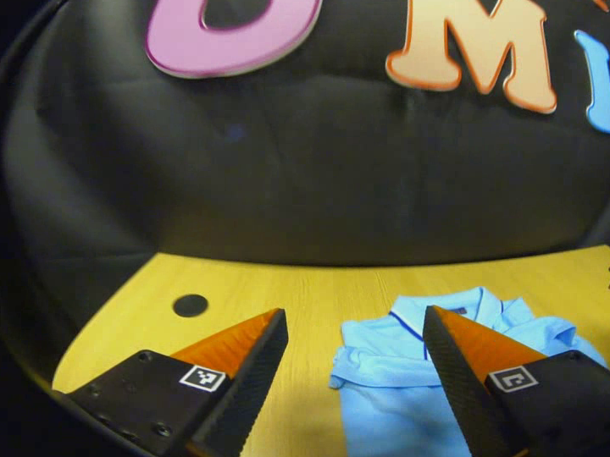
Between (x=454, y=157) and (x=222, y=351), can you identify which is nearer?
(x=222, y=351)

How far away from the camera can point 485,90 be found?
0.273 m

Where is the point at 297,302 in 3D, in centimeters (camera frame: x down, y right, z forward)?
(11.3, -1.3, 35.4)

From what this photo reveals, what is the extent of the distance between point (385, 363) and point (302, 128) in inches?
12.52

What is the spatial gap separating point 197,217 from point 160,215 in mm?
68

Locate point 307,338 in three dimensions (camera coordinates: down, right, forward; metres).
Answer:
(0.145, -0.002, 0.291)

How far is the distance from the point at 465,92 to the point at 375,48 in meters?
0.147

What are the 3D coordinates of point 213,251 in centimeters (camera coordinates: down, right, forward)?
(4.5, -15.1, 42.8)

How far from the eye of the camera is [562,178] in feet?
1.082

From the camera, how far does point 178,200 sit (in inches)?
14.74

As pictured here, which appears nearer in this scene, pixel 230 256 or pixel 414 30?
pixel 414 30

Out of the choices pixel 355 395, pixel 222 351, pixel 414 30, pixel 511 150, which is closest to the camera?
pixel 222 351

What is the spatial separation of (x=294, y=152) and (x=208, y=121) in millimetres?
126

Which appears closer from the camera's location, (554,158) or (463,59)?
(463,59)

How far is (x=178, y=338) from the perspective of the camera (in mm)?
280

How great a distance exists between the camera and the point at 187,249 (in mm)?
429

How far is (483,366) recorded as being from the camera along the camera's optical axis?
0.072 metres

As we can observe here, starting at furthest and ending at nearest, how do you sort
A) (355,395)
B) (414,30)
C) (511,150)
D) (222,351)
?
(511,150), (414,30), (355,395), (222,351)

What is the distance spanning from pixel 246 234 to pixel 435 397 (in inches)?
13.52

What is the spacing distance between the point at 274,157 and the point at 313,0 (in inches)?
9.84

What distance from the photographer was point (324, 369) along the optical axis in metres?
0.247

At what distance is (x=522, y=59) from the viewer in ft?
0.771

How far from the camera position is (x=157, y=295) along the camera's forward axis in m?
0.349
